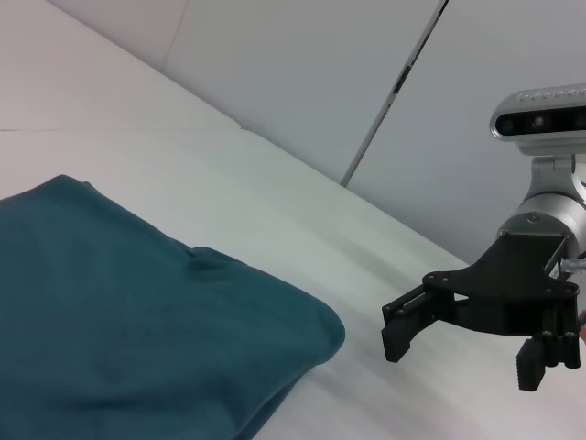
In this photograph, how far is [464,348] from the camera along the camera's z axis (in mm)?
537

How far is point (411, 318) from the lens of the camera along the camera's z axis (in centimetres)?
34.3

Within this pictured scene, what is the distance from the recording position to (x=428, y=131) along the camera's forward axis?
79.5 cm

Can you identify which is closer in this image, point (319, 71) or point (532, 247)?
point (532, 247)

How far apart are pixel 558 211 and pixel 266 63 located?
59.1cm

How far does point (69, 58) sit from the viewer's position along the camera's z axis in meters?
0.78

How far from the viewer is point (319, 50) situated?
2.756 ft

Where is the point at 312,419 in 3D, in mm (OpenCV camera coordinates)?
(16, 119, 343)

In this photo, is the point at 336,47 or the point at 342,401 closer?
the point at 342,401

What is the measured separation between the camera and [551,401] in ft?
1.72

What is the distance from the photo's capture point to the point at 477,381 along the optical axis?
489 mm

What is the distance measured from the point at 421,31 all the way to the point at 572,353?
0.58 m

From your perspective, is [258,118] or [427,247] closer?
[427,247]

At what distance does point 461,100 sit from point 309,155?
0.783 ft

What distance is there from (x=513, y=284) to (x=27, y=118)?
17.93 inches

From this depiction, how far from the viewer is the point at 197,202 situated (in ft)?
1.80

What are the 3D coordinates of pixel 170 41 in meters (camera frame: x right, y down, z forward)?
(-0.195, -0.306, 0.944)
